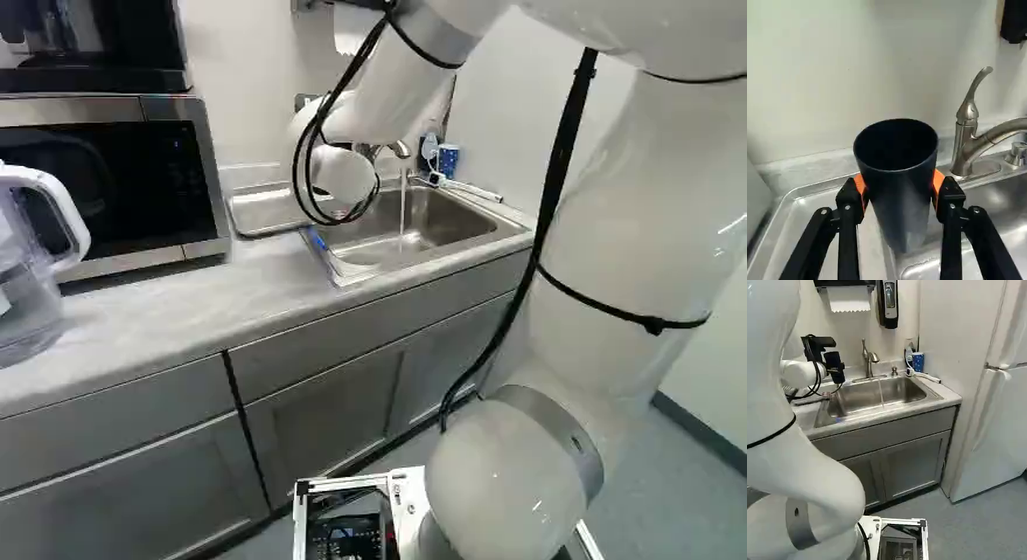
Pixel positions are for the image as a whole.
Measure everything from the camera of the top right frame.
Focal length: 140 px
Judging by depth only, is the point at (775, 170) nearer to the viewer than the point at (842, 223)?
[a] Yes [b] No
-> [b]
How much deeper does the point at (1003, 29) sit in the image than the point at (846, 196)?
[a] 34 centimetres [b] 21 centimetres
-> [b]
How much distance separates the camera from the metal tray at pixel (794, 218)?
[a] 20 centimetres [b] 33 centimetres
-> [b]
How far from the camera would you say the point at (771, 162) is?
[a] 39 centimetres [b] 59 centimetres [c] 25 centimetres
-> [a]
Along the viewing direction, how far away is the point at (971, 172)?
[a] 6 centimetres [b] 20 centimetres [c] 11 centimetres [d] 36 centimetres
-> [d]
Distance of the point at (850, 104) from the lens?
[a] 78 centimetres [b] 36 centimetres
-> [b]
